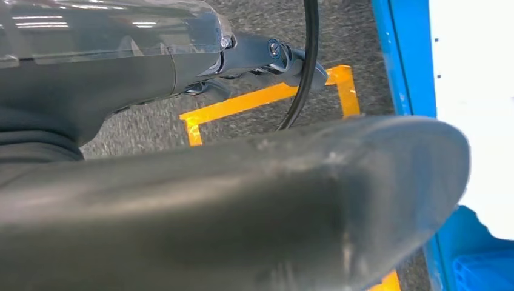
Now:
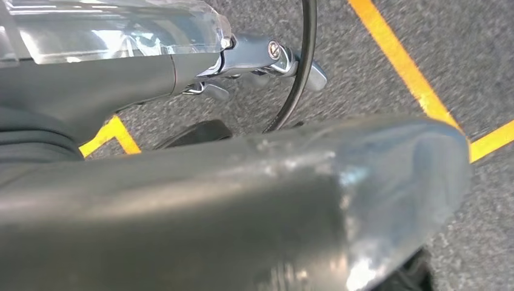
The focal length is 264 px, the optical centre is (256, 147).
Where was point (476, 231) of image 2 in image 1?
out of view
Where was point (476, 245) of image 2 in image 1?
out of view
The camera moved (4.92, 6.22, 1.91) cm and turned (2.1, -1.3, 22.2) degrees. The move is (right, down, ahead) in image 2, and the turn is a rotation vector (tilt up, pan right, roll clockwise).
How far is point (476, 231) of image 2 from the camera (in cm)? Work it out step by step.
Match in image 1: out of view, so can't triangulate
Depth by eye ≈ 51.0 cm
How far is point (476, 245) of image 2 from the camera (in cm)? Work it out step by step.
Match in image 1: out of view, so can't triangulate
Depth by eye ≈ 51.5 cm
